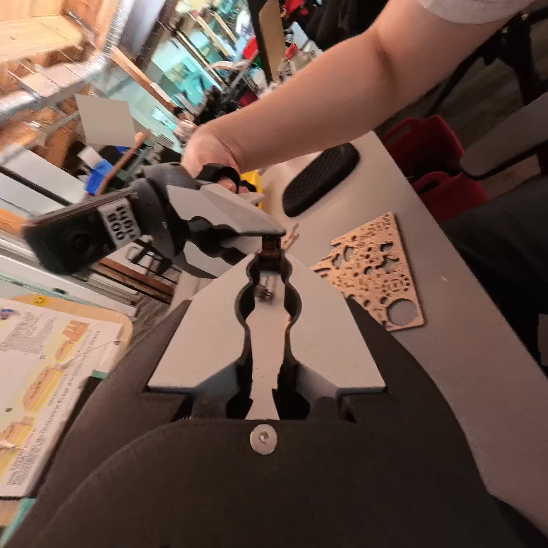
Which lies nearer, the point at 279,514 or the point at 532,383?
the point at 279,514

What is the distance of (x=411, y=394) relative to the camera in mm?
62

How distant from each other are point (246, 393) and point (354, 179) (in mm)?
401

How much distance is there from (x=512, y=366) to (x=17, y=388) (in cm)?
66.4

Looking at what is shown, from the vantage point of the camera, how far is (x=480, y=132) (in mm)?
1118

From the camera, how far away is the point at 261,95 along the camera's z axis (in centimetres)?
123.9

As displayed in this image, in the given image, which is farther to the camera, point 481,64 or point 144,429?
point 481,64

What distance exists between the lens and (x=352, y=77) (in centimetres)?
25.4

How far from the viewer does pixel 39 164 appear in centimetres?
467.6

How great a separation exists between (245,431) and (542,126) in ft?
1.853

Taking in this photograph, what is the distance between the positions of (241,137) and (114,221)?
0.163 m

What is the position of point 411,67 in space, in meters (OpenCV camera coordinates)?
(0.143, -0.215, 0.248)

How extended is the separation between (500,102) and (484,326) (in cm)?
152.3

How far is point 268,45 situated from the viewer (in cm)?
102.4

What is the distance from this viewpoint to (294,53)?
710mm

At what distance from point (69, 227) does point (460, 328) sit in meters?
0.329

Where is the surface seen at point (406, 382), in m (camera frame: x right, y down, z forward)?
(0.036, 0.030, 0.065)

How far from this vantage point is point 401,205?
0.324 meters

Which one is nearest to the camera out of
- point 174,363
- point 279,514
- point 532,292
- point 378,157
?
point 279,514

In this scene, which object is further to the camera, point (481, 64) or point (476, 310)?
point (481, 64)

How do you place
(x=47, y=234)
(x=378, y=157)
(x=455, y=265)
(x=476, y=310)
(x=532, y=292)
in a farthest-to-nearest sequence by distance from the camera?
(x=378, y=157)
(x=532, y=292)
(x=455, y=265)
(x=476, y=310)
(x=47, y=234)

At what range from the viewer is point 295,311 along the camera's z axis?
0.327ft

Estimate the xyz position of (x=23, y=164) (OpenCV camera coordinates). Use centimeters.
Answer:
(-479.0, -210.3, 447.6)
